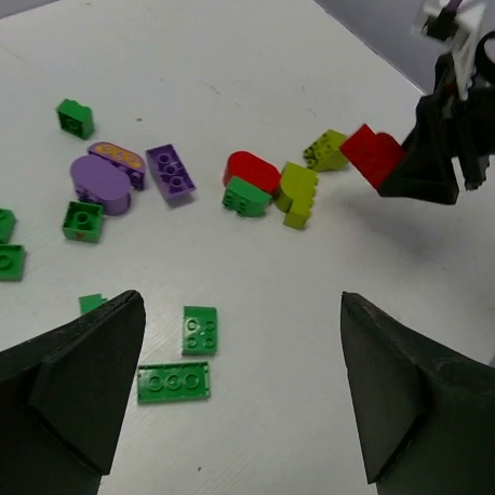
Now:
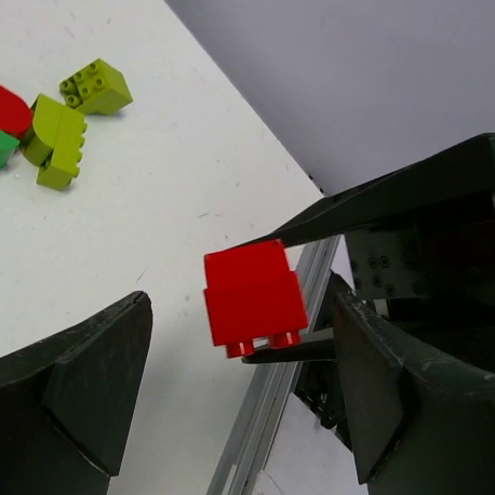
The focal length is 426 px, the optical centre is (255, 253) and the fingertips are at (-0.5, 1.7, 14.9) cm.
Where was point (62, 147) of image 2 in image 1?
[299, 197]
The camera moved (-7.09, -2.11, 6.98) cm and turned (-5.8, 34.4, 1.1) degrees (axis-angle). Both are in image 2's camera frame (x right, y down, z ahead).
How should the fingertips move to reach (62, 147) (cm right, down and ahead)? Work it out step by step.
In image 1: (299, 197)
Lens distortion: small
Without the rotation = (299, 197) rotated by (5.8, -34.4, -1.1) degrees = (20, 142)
Disparity in x = 20 - 62 = -42 px
Pixels from centre = 20 - 255 = -235 px
Depth = (focal length * move right - pixels from centre * move ahead) / disparity = (426 * (-7.09) - (-235) * 6.98) / (-42) = (-3020.34 - (-1640.3)) / (-42) = -1380.04 / (-42) = 32.9 cm
Right of the camera: about -15.1 cm
Down from the camera: about -8.3 cm
Offset = (right, down, depth) - fingertips = (-15.1, -8.3, 32.9) - (-0.5, 1.7, 14.9) = (-14.6, -10.0, 18.0) cm
Between the fingers? no
